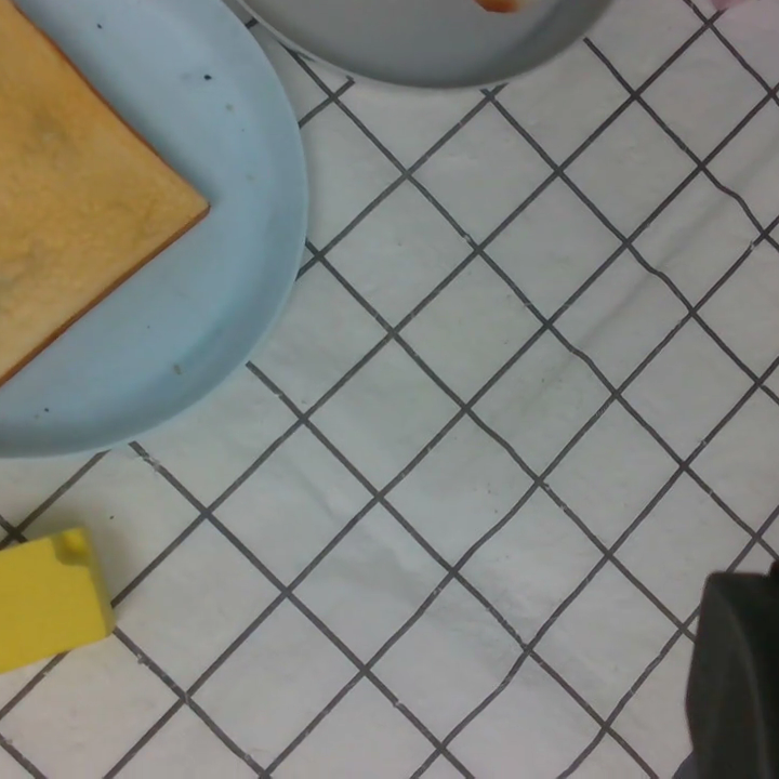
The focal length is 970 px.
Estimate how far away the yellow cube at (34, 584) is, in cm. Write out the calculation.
Physical span ≈ 3.5 cm
Opposite edges: (22, 543), (57, 654)
Span in the image = sqrt((57 - 22)^2 + (654 - 543)^2) = 116 px
Depth = focal length * physical span / span in the image = 970 * 3.5 / 116 = 29.3 cm
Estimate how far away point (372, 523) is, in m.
0.356
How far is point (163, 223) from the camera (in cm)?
33.3
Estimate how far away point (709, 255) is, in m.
0.399
